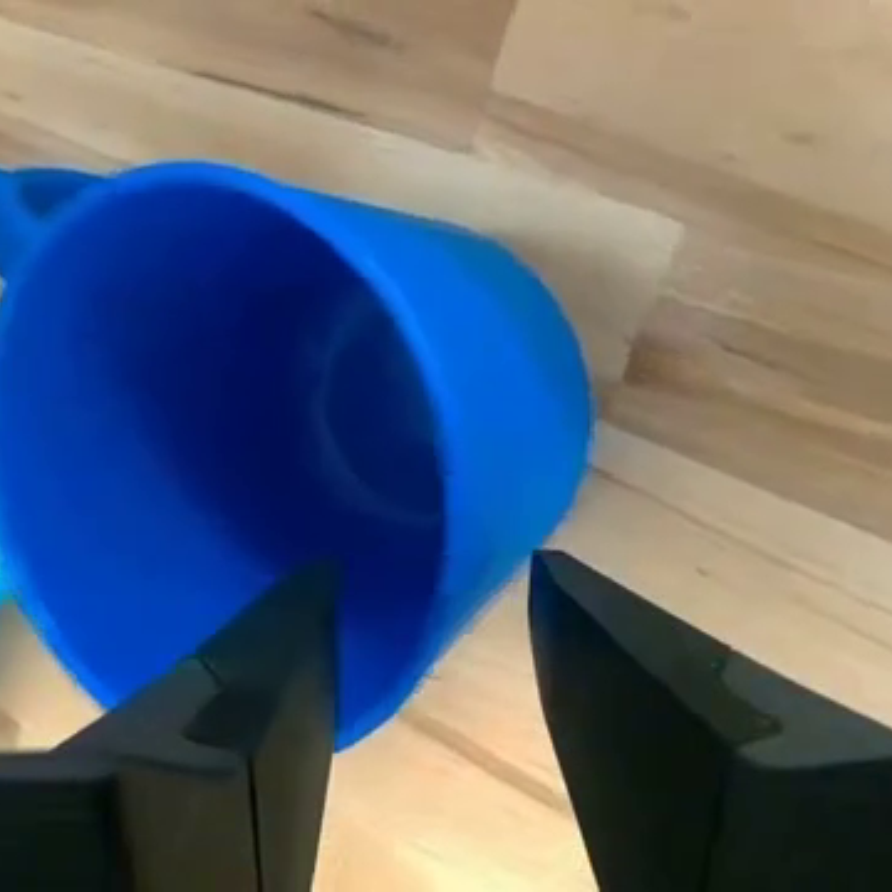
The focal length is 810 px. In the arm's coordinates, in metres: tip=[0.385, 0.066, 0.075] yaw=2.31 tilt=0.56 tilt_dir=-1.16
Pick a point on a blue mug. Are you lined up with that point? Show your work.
Blue mug: pixel (286, 392)
Going straight down, the gripper lands at: (600, 482)
Offset right in the picture ≈ -0.068 m
Offset up in the picture ≈ 0.016 m
Picture right, in the arm's axes = (cos(yaw), sin(yaw)) = (cos(2.31), sin(2.31)) = (-0.674, 0.739)
Picture up, in the arm's axes = (-sin(yaw), cos(yaw)) = (-0.739, -0.674)
Move = offset right × picture right + offset up × picture up = -0.068 × (-0.674, 0.739) + 0.016 × (-0.739, -0.674) = (0.034, -0.061) m
New position = tip + move = (0.385, 0.066) + (0.034, -0.061) = (0.419, 0.005) m
Length of the move = √(0.034² + (-0.061)²) = 0.070 m
Lined up (within 0.02 m)? 0.070 ≥ 0.02, so no
